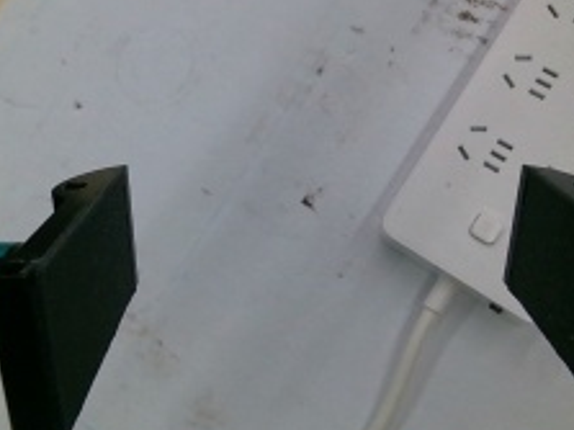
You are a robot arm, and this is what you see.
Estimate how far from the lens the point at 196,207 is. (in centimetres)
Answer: Around 31.4 centimetres.
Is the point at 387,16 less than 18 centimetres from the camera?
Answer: Nope.
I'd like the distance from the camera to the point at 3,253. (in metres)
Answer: Around 0.081 metres.
